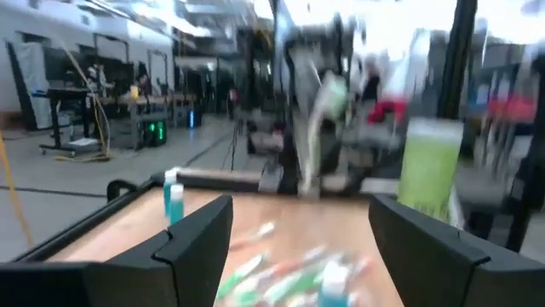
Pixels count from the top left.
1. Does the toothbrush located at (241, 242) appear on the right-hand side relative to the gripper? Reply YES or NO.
NO.
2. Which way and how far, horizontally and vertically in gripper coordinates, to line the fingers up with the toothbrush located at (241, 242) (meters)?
0.072 to the left, then 0.261 down
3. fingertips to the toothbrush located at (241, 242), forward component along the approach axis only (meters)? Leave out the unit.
0.318
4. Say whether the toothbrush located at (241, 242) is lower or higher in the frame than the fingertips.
Lower.
